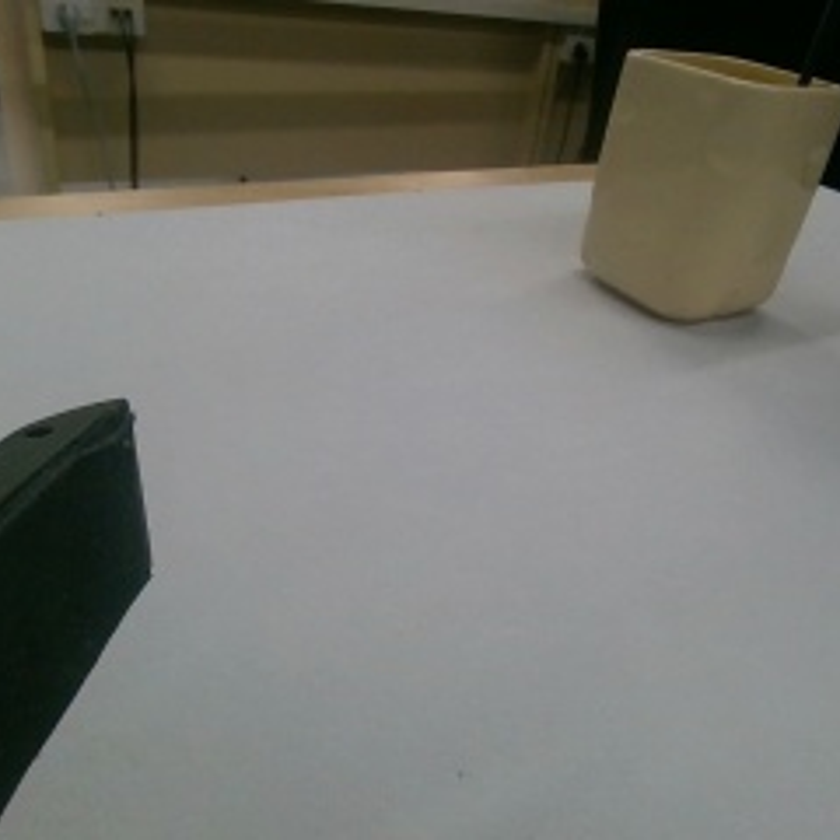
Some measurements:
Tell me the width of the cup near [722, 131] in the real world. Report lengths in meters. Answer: 0.101 m
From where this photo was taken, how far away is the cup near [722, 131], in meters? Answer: 0.321 m
